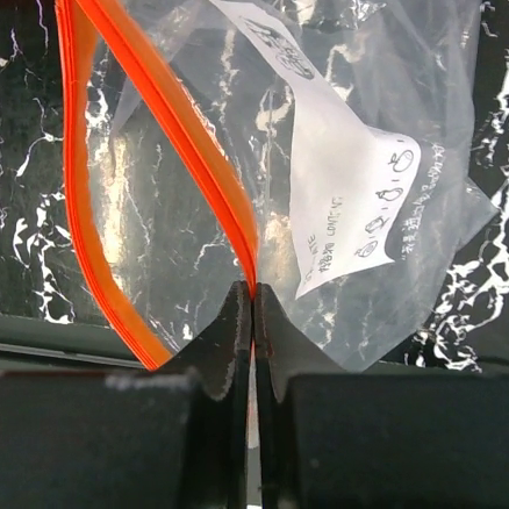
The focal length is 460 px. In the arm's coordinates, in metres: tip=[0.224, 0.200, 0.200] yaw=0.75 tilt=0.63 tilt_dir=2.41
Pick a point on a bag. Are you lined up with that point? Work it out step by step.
Bag: pixel (312, 97)
Where the gripper would land if lowered straight down: (270, 201)
Offset right in the image ≈ 0.027 m
Offset up in the image ≈ 0.070 m
Image right, in the arm's axes = (cos(yaw), sin(yaw)) = (cos(0.75), sin(0.75)) = (0.732, 0.682)
Image up, in the arm's axes = (-sin(yaw), cos(yaw)) = (-0.682, 0.732)
Move = offset right · image right + offset up · image up = 0.027 · (0.732, 0.682) + 0.070 · (-0.682, 0.732) = (-0.028, 0.070) m
Target = tip + move = (0.224, 0.200) + (-0.028, 0.070) = (0.196, 0.270) m
Length of the move = √((-0.028)² + 0.070²) = 0.075 m
Lined up (within 0.02 m)? 0.075 ≥ 0.02, so no
